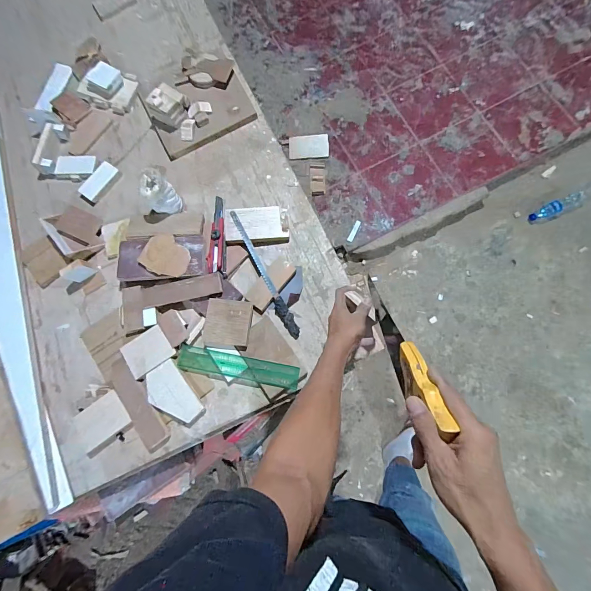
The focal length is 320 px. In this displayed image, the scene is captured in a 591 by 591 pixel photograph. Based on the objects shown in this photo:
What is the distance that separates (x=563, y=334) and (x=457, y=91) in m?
1.127

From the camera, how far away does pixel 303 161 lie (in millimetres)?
1414

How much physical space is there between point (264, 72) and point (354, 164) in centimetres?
64.9

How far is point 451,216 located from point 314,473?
1321 mm

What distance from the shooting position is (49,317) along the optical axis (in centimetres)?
72.0

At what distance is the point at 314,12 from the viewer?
1.553m

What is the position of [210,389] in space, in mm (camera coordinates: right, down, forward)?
(-180, 198, 673)

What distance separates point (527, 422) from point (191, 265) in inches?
53.56

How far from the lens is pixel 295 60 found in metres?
1.522

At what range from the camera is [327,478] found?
362 millimetres

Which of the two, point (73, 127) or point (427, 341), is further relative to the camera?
point (427, 341)

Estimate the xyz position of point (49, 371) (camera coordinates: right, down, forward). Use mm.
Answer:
(-530, 164, 688)

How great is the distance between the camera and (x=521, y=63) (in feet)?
4.612

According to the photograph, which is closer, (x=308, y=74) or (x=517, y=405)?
(x=517, y=405)

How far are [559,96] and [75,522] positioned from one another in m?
2.594

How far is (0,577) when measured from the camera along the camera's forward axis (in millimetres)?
1037

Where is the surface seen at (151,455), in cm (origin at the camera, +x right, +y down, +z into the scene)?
(-28.8, 32.0, 64.0)

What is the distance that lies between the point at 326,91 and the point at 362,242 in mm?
743

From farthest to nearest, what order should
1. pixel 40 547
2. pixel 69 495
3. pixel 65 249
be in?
1. pixel 40 547
2. pixel 65 249
3. pixel 69 495

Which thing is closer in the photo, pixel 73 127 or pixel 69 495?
pixel 69 495

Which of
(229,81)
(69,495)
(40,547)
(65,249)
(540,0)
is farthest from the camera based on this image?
(540,0)

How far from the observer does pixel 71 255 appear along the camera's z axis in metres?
0.711

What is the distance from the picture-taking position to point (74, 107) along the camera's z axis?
0.818 metres
